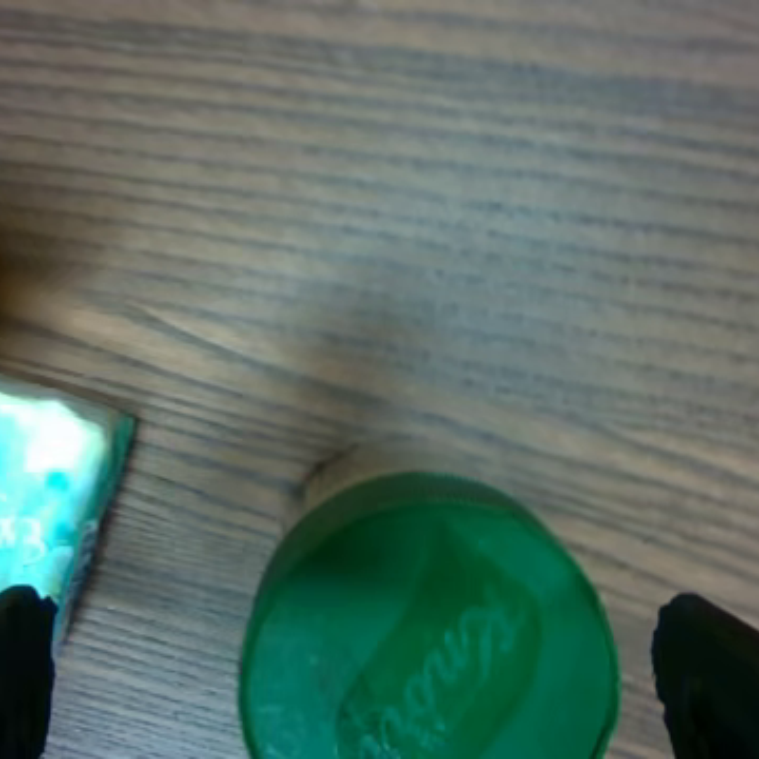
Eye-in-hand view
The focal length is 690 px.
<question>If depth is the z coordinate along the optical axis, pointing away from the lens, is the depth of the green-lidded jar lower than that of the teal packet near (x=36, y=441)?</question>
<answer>Yes</answer>
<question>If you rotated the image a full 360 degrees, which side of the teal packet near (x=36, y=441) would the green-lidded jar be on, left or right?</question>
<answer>Right</answer>
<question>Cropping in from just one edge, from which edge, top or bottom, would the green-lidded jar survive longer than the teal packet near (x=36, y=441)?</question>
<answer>Top</answer>
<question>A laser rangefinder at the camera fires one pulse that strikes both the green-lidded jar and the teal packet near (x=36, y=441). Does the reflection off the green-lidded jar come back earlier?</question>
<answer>Yes</answer>
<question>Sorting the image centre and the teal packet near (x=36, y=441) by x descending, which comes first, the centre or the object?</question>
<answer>The centre</answer>
